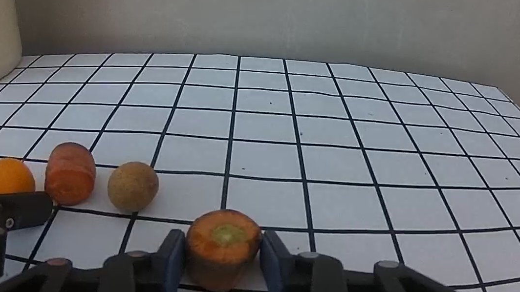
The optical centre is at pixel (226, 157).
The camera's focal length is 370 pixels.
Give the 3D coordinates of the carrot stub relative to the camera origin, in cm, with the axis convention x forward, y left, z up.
(13.0, 0.0, -3.4)
